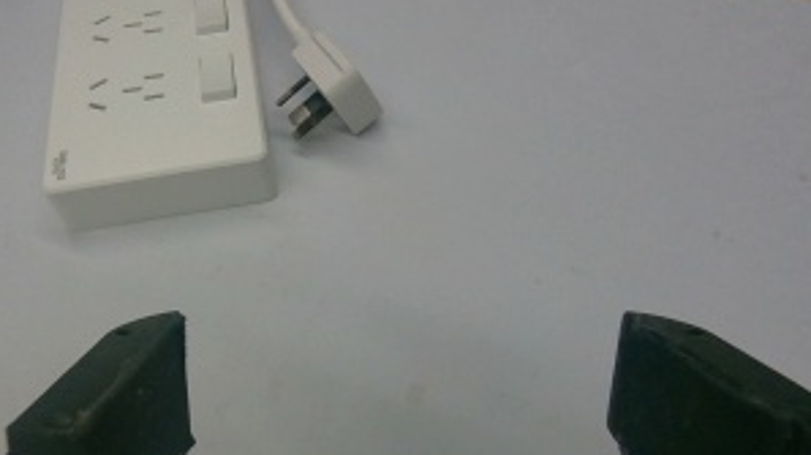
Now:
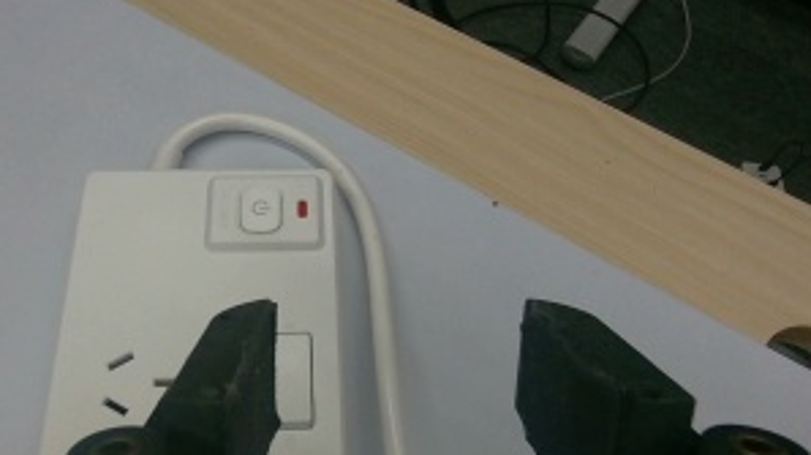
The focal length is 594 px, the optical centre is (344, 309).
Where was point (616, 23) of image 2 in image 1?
out of view
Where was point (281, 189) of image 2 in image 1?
out of view
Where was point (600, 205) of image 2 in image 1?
out of view
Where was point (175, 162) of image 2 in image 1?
out of view
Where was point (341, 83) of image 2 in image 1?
out of view
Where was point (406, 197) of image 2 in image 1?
out of view
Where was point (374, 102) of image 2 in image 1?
out of view
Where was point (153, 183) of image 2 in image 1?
out of view
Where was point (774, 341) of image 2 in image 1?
out of view
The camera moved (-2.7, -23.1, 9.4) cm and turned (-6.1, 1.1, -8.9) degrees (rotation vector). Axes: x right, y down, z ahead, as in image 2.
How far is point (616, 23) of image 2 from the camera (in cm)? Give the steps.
Match in image 1: out of view, so can't triangulate
Depth by eye ≈ 112.4 cm
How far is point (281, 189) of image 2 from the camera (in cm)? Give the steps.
Match in image 1: out of view, so can't triangulate
Depth by eye ≈ 20.0 cm
